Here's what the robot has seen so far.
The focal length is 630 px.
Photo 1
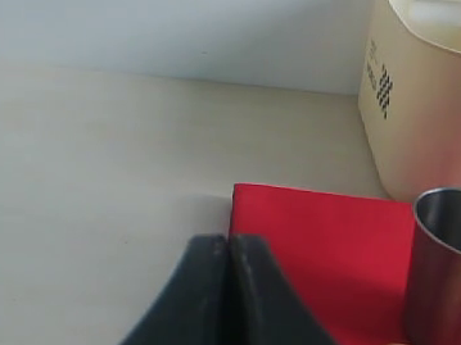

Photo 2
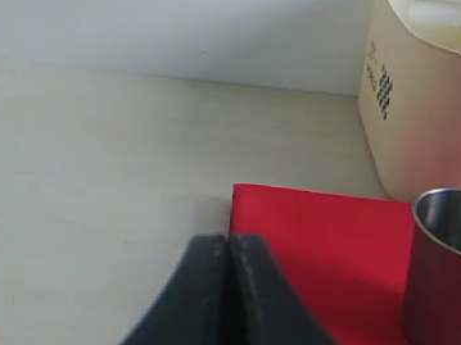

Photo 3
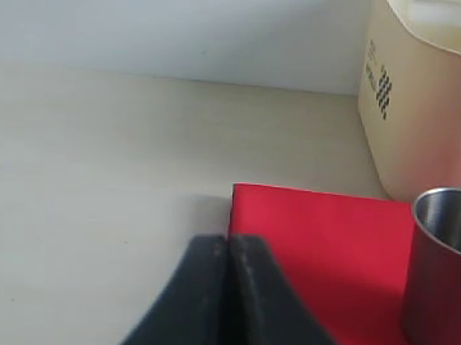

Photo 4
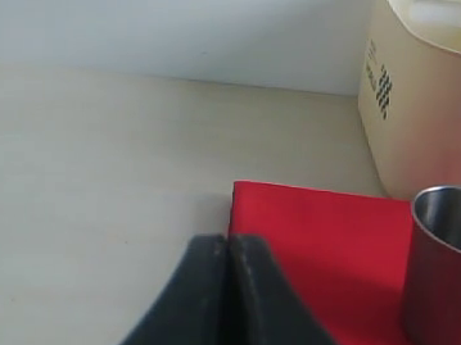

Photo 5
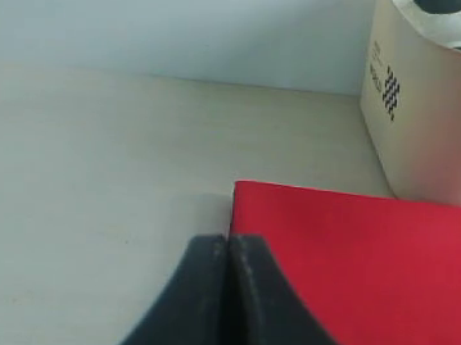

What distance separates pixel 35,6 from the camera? Close to 64.6 cm.
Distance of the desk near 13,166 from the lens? I'd estimate 51.4 cm.
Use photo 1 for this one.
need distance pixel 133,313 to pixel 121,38 I get 36.8 cm.
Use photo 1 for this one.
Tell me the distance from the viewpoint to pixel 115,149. That's 55.6 cm.
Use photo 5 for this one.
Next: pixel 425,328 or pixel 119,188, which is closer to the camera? Pixel 425,328 is in front.
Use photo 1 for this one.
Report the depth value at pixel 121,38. Somewhere near 67.6 cm.
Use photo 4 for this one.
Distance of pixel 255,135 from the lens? The depth is 60.4 cm.
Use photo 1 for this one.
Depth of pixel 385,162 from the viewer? Somewhere near 54.0 cm.
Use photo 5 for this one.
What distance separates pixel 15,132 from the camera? 55.8 cm, roughly.
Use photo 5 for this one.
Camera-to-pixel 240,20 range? 65.2 cm.
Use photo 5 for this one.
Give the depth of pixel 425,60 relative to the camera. About 46.8 cm from the camera.
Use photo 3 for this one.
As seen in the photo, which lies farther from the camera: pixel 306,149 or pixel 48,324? I think pixel 306,149.
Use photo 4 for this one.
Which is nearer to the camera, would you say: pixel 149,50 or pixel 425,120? Pixel 425,120 is closer to the camera.
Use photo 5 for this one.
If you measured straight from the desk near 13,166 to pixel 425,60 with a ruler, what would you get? Roughly 33.4 cm.
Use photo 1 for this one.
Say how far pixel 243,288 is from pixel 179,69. About 61.5 cm, straight-line.
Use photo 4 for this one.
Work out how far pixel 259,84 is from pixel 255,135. Around 11.8 cm.
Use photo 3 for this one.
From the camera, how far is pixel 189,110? About 63.6 cm from the camera.
